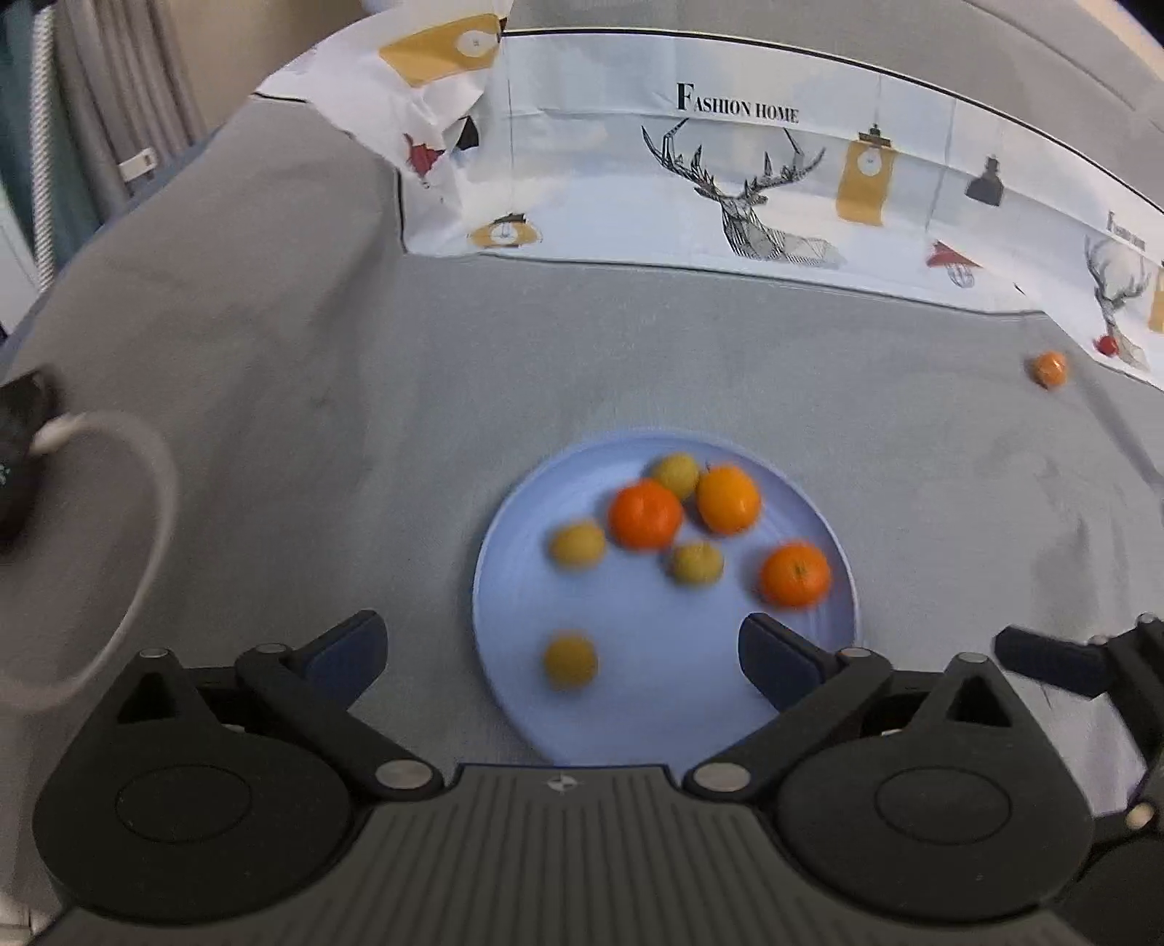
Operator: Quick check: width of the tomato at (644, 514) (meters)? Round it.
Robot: about 0.04 meters
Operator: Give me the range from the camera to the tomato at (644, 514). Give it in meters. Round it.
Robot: about 0.27 meters
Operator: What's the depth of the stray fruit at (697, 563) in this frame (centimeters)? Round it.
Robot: about 27 centimeters
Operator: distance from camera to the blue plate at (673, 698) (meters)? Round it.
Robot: about 0.24 meters
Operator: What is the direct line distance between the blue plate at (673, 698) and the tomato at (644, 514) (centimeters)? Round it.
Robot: about 9 centimeters
